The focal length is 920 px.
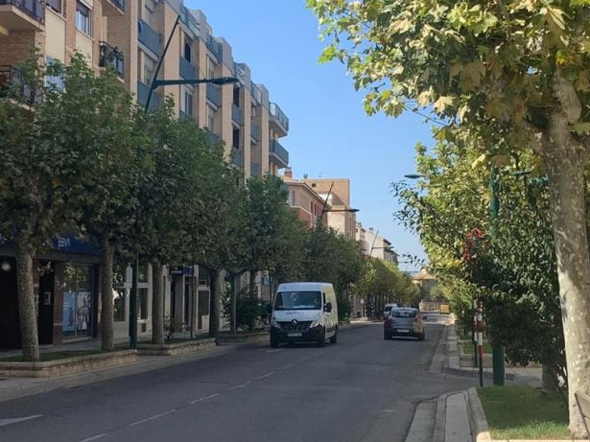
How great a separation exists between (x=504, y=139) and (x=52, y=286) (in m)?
25.9

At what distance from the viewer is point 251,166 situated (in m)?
69.6

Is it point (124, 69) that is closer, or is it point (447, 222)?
point (447, 222)

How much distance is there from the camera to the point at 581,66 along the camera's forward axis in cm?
852

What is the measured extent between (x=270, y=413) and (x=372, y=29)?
6528 mm

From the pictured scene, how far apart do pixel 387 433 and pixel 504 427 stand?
8.17 ft

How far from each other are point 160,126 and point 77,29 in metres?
9.91

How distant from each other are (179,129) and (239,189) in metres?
10.5

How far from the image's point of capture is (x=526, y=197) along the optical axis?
1229cm

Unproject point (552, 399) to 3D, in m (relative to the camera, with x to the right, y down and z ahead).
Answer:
(3.33, 2.31, 12.04)

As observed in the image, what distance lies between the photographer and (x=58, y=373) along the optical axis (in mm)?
19492

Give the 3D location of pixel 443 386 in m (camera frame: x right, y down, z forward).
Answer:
(3.12, 3.48, 19.48)

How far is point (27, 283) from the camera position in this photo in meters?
19.9

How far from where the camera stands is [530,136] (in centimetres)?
903

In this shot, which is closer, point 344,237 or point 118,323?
point 118,323

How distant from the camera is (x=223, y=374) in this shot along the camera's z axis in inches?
845

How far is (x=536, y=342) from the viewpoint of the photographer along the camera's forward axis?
35.8 ft

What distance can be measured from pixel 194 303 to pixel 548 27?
4620 centimetres

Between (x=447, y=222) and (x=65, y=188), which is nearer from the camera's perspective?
(x=447, y=222)

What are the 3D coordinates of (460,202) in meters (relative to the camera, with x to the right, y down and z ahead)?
(3.58, -0.40, 20.04)

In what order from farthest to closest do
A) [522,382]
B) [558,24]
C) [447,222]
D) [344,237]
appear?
1. [344,237]
2. [522,382]
3. [447,222]
4. [558,24]

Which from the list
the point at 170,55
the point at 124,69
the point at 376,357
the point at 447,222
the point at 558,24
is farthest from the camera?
the point at 170,55

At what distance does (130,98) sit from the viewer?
75.8ft
